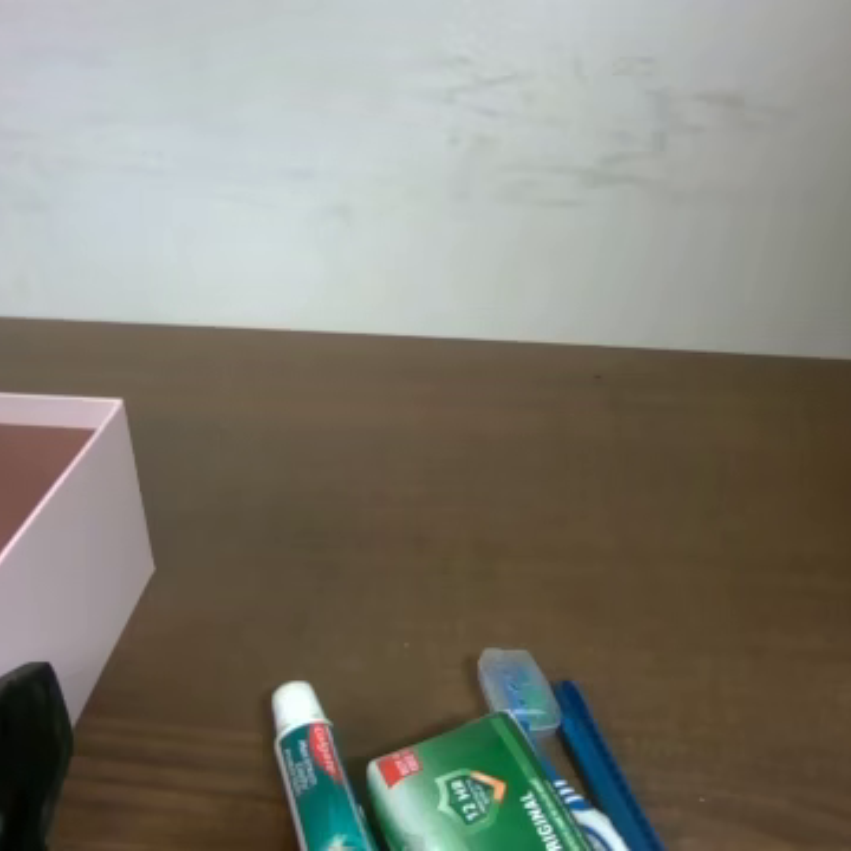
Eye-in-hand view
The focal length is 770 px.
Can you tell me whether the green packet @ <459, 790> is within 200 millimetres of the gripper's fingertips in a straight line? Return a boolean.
True
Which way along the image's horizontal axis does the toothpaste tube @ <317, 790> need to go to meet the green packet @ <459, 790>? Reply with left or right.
Right.
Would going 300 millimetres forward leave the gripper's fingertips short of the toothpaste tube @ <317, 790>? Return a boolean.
False
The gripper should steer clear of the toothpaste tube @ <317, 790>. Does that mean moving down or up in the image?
Up.
